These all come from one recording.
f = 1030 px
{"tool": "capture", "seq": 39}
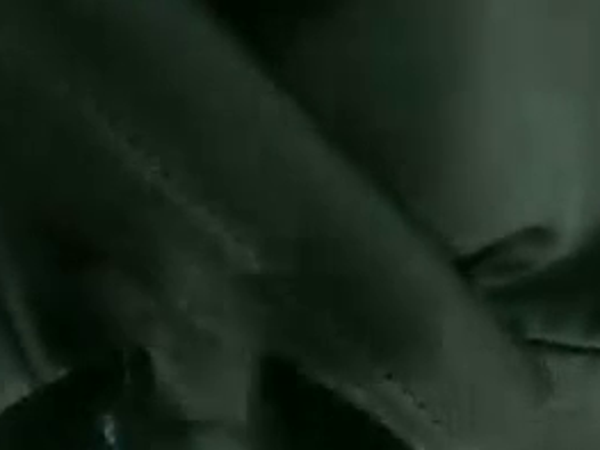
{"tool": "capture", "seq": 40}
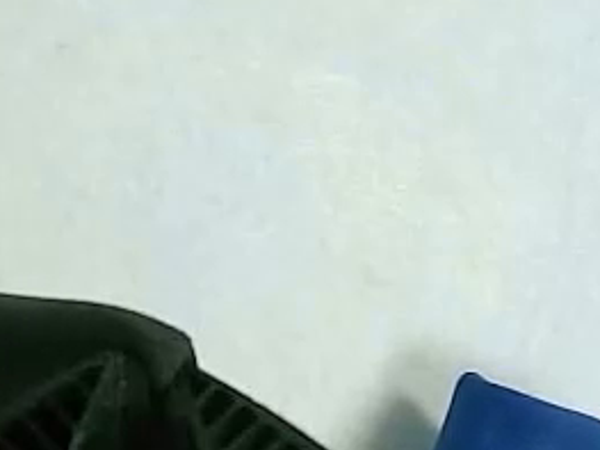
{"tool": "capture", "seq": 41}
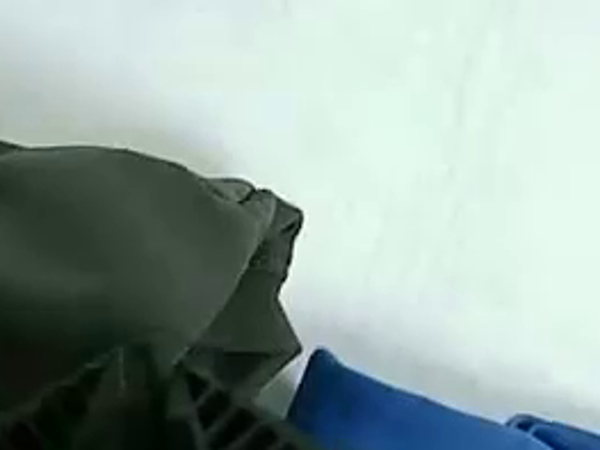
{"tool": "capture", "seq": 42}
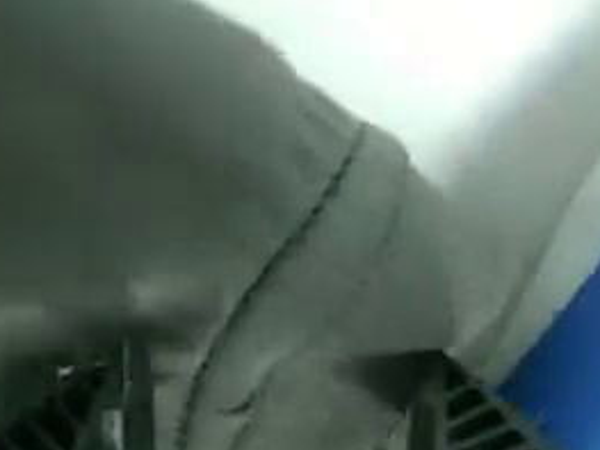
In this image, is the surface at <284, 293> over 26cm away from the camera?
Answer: no
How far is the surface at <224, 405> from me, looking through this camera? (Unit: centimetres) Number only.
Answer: 14.3
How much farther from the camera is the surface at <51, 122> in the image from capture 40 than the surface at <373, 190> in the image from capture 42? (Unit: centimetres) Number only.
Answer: 10.0
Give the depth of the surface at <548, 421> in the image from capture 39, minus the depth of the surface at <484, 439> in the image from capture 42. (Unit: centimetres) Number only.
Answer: 4.9
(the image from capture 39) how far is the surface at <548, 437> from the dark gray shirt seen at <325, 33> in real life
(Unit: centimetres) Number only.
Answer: 7.1
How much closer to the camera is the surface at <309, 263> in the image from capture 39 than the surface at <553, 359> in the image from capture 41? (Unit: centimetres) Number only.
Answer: 13.3
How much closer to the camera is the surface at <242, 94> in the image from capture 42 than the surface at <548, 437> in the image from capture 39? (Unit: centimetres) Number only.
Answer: 2.4
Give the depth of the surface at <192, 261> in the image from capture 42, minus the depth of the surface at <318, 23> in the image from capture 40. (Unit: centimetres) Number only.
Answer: -13.8
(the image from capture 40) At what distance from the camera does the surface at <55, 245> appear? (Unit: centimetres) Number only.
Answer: 22.9
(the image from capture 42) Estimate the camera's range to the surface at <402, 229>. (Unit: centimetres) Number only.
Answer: 14.0
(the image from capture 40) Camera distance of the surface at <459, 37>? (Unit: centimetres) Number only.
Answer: 29.4
